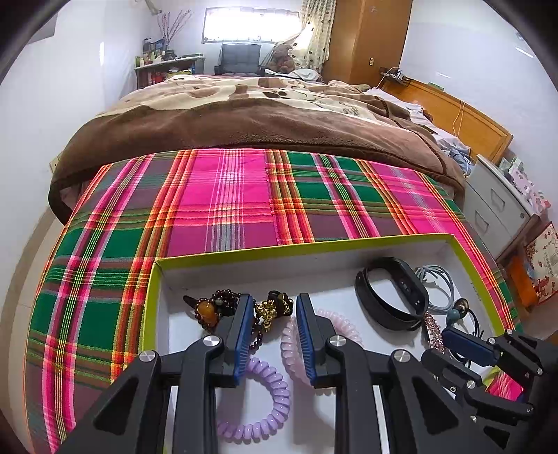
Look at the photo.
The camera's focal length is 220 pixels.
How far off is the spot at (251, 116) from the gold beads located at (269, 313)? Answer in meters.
0.616 m
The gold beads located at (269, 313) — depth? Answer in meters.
0.129 m
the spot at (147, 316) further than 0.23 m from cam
nope
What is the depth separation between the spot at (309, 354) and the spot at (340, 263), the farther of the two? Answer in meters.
0.079 m
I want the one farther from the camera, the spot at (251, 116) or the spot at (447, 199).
the spot at (251, 116)
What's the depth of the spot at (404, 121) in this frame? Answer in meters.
0.942 m
